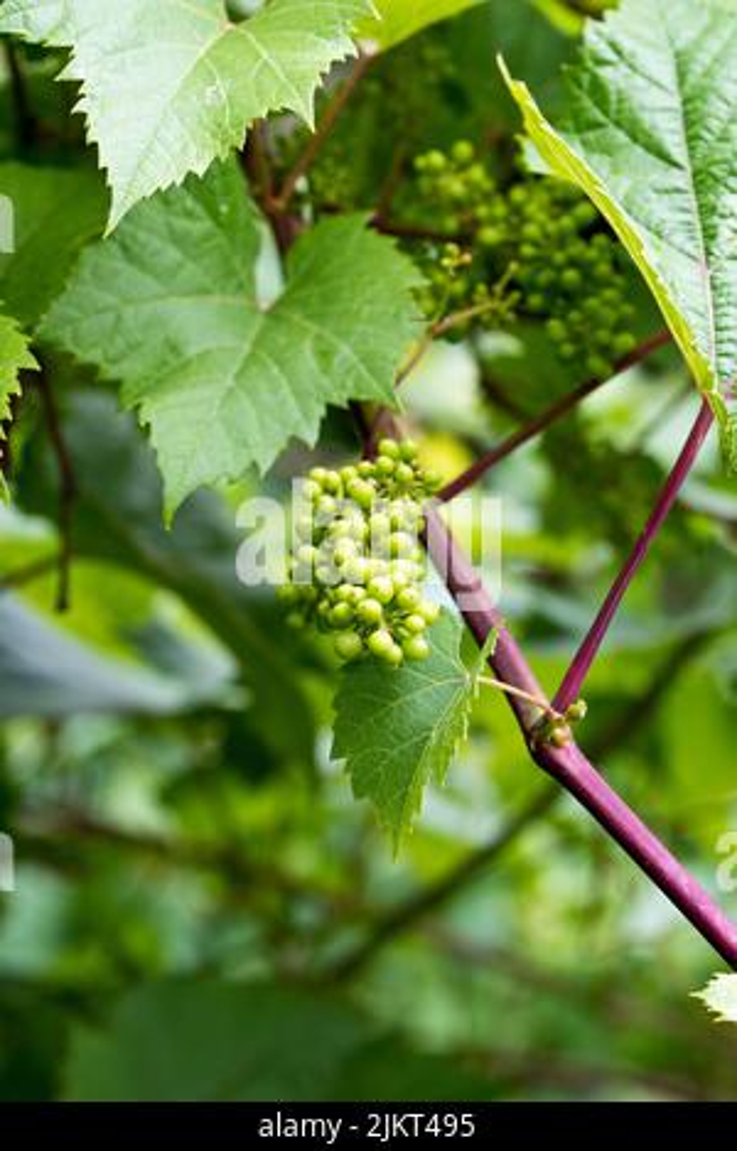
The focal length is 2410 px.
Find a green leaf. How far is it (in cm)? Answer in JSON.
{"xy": [227, 332], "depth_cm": 64.5}
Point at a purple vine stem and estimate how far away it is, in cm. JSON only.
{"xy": [632, 563], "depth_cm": 59.5}
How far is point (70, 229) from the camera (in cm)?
65.0
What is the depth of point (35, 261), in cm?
64.6
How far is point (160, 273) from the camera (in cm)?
65.1
